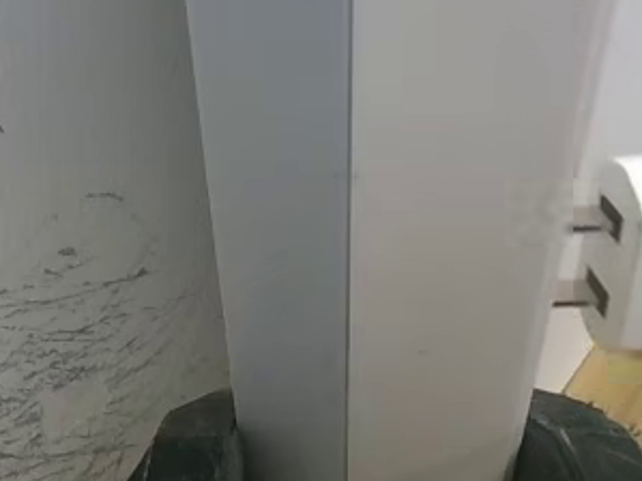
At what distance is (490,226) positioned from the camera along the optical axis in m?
0.07

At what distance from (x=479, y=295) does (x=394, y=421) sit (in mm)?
14

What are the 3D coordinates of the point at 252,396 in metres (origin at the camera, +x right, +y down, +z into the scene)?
(-0.006, 0.014, 0.078)

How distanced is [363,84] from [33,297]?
0.231 ft

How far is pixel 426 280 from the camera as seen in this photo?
0.07 metres

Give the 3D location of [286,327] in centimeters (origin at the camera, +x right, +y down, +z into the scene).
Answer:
(-0.3, 0.8, 7.4)

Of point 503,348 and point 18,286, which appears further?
point 18,286

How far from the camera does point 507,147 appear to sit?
0.07m

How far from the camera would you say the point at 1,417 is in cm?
12.0

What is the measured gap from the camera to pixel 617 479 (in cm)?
7.0

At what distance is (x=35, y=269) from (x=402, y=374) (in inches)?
2.47

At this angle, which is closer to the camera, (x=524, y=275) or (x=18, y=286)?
(x=524, y=275)

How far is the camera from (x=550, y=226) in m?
0.07

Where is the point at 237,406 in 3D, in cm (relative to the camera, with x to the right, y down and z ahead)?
(-0.8, 1.6, 7.9)

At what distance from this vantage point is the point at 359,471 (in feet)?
0.26

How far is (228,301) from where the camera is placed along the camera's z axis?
74 mm

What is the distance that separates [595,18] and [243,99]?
2.6cm

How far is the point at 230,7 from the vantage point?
64 millimetres

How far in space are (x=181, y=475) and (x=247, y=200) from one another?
0.081 feet
